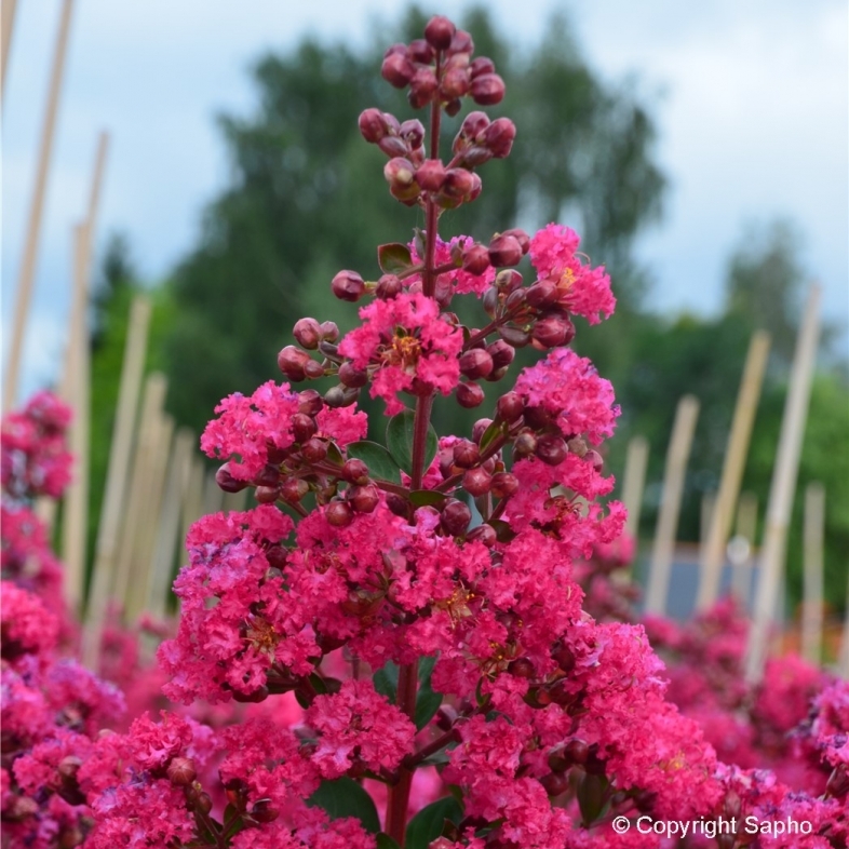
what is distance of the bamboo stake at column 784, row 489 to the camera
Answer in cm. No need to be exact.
173 cm.

